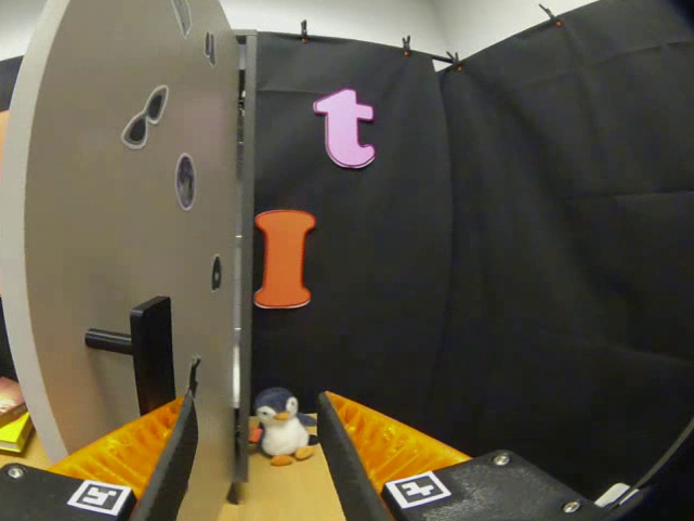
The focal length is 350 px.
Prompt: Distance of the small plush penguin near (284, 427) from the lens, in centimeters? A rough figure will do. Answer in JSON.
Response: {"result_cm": 67}

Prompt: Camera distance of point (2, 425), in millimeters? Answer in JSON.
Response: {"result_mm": 402}

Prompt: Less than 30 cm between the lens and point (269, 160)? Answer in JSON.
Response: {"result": false}

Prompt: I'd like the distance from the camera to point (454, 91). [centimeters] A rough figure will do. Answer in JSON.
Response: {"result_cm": 94}

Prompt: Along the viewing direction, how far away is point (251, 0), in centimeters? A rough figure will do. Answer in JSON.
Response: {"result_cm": 87}

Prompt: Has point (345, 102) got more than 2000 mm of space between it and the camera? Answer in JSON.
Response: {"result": false}

